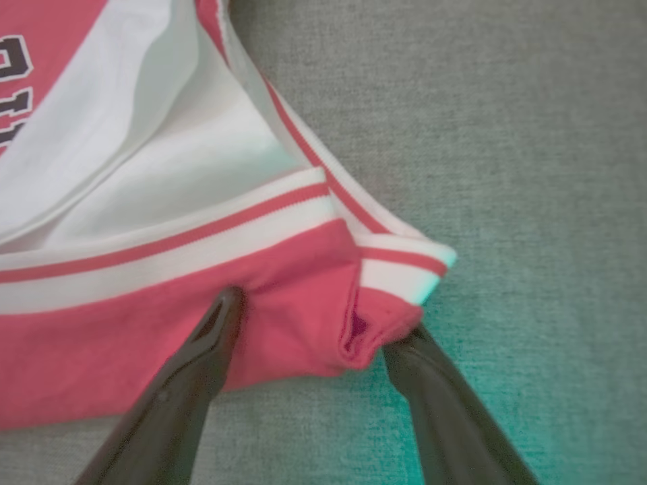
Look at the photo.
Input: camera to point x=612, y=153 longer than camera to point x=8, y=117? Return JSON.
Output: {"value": false}
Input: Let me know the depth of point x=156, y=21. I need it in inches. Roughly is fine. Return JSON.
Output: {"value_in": 3}
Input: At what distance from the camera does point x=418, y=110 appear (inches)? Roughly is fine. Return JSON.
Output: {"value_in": 4}
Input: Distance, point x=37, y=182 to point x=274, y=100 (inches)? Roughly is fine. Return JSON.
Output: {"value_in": 3}
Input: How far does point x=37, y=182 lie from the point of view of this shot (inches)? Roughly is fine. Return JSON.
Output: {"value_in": 4}
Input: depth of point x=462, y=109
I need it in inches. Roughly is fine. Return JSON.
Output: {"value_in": 4}
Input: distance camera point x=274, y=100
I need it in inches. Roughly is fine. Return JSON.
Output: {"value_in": 5}
